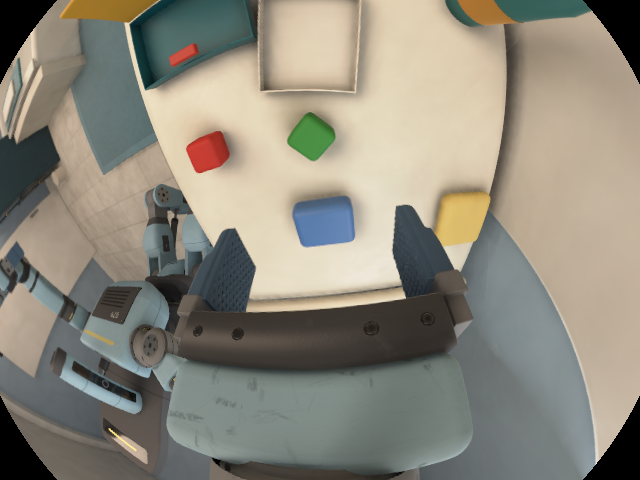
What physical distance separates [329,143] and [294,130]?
0.06 meters

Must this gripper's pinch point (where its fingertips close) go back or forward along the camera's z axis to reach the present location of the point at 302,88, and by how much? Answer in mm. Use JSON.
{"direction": "forward", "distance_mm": 153}

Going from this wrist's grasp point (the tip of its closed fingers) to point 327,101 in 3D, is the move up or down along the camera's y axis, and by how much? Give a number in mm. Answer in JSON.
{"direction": "up", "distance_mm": 228}

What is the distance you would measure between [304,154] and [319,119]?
62 mm

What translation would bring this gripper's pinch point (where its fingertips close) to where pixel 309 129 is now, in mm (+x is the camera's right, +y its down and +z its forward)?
(-14, -163, 155)

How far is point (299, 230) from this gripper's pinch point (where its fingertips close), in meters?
0.30

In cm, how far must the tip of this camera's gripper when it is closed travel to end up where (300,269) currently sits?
46.0

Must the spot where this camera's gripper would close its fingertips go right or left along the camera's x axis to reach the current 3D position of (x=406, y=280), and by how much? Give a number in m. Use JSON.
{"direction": "right", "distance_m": 0.048}

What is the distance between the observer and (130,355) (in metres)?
0.37

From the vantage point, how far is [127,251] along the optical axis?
189.3 cm

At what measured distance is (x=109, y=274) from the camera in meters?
2.10

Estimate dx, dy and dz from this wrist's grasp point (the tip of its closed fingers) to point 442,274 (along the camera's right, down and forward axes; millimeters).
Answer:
(49, 13, -59)

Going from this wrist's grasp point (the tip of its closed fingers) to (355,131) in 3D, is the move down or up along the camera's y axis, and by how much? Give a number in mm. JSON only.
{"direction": "up", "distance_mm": 189}

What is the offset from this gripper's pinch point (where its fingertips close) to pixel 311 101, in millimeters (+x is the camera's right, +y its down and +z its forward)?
(-12, -229, 172)

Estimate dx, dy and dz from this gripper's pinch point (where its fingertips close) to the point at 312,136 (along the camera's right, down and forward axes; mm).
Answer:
(-9, -154, 163)

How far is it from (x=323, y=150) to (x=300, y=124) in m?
0.05

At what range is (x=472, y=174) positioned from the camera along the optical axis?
1.236ft

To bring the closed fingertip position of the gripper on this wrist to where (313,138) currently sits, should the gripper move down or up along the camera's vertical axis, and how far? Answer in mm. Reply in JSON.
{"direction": "up", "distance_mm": 152}

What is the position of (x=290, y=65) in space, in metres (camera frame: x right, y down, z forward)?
(-0.046, -0.274, 0.257)

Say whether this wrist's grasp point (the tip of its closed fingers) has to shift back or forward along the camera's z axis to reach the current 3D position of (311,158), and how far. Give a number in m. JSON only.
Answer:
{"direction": "forward", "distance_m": 0.188}
